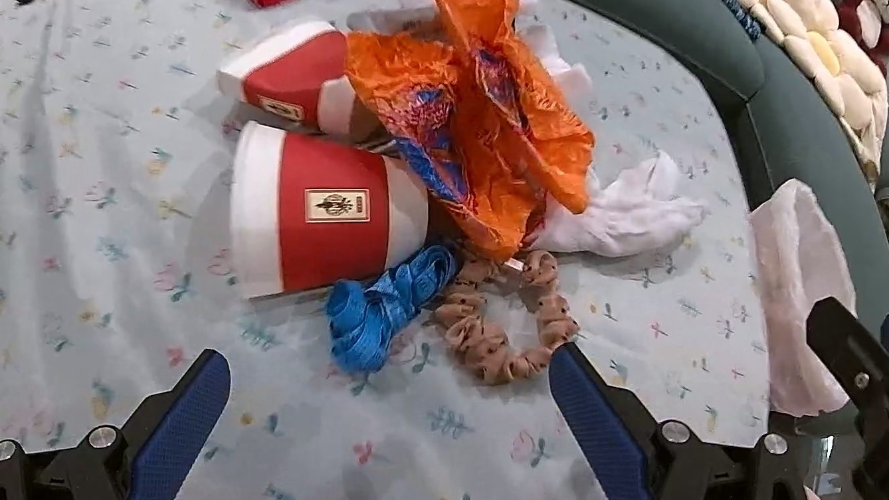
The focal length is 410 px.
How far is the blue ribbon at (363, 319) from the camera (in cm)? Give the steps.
Actual span: about 6.5 cm
Edges: (333, 358), (420, 248)
Span in the image = sqrt((420 - 333)^2 + (358 - 248)^2) = 140 px
Depth = focal length * actual span / span in the image = 410 * 6.5 / 140 = 19.0 cm
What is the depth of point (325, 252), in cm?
17.5
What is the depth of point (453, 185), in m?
0.19
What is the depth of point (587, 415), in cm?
8.9
